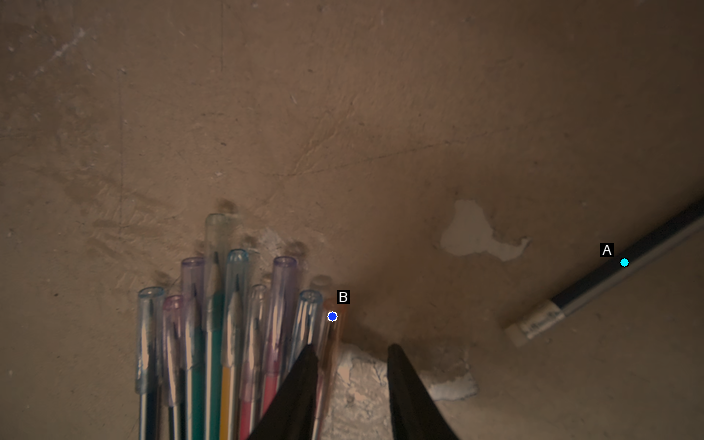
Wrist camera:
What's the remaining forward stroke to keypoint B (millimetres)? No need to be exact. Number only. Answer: 14
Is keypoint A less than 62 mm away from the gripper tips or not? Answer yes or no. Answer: no
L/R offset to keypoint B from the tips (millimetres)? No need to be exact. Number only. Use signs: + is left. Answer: +8
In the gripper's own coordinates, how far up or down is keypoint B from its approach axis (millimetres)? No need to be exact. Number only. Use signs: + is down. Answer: -6
